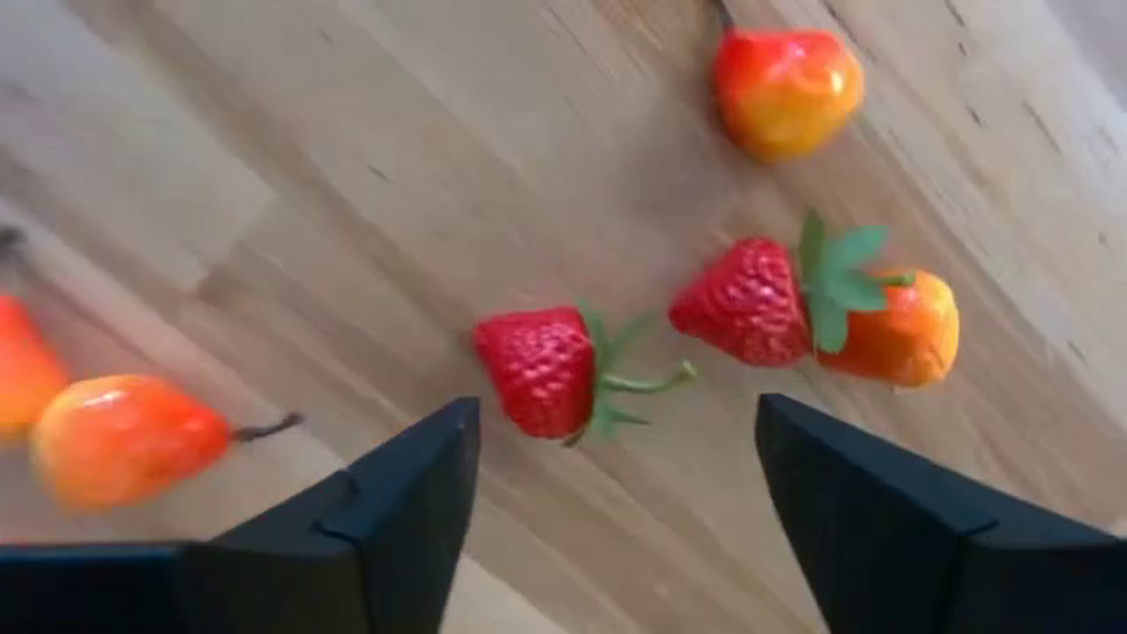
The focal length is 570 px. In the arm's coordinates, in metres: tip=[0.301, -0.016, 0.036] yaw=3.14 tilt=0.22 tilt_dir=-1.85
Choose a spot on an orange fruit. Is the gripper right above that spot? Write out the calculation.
Orange fruit: pixel (22, 367)
Spot straight below the gripper: (609, 372)
Gap right in the picture ≈ -0.132 m
Gap up in the picture ≈ 0.005 m
Picture right, in the arm's axes = (cos(yaw), sin(yaw)) = (cos(3.14), sin(3.14)) = (-1.000, 0.002)
Picture up, in the arm's axes = (-sin(yaw), cos(yaw)) = (-0.002, -1.000)
Move = gap right × picture right + gap up × picture up = -0.132 × (-1.000, 0.002) + 0.005 × (-0.002, -1.000) = (0.132, -0.005) m
Target = tip + move = (0.301, -0.016) + (0.132, -0.005) = (0.433, -0.021) m
Length of the move = √(0.132² + (-0.005)²) = 0.132 m
Lined up (within 0.02 m)? 0.132 ≥ 0.02, so no
